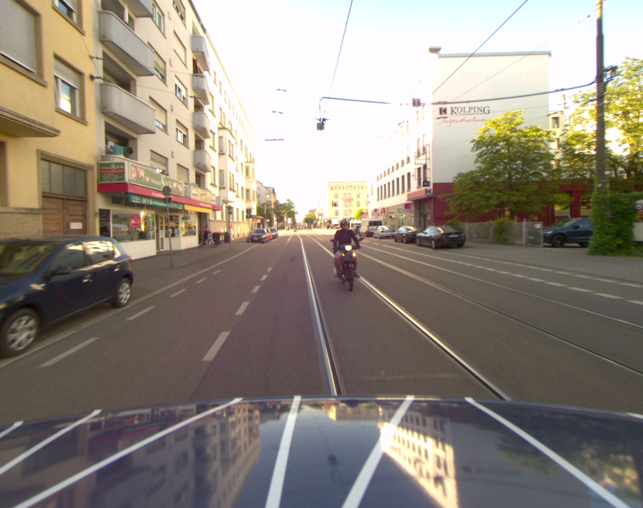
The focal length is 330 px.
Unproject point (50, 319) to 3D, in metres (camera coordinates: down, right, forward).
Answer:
(0.96, -3.97, 4.67)

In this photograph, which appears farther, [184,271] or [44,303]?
[184,271]

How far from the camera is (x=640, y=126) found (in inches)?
979

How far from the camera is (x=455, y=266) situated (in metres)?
13.1

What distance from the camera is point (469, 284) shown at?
30.8ft

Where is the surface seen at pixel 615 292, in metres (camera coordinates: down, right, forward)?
(0.87, 6.85, 8.44)

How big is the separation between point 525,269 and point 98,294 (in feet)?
43.2

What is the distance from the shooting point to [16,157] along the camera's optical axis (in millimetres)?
8056

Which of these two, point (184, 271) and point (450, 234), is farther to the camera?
point (450, 234)

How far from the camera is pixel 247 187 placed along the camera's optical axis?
46.0 metres

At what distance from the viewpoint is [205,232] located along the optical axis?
2452 centimetres

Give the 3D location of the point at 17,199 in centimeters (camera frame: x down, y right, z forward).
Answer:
(-142, -804, 816)

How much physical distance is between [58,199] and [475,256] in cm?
1773

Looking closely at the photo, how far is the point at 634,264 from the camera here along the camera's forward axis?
12.3 m

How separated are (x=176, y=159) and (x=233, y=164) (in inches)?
536

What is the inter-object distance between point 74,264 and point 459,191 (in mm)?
26340

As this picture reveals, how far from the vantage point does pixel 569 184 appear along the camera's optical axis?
2797 cm

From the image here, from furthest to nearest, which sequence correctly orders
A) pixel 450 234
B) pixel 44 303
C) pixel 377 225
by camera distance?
pixel 377 225
pixel 450 234
pixel 44 303

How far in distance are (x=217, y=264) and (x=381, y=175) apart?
132 ft

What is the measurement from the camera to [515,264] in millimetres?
14163

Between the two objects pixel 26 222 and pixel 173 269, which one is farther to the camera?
pixel 173 269

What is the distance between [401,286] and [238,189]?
34886 millimetres

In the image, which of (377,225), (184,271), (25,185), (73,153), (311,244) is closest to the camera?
(25,185)
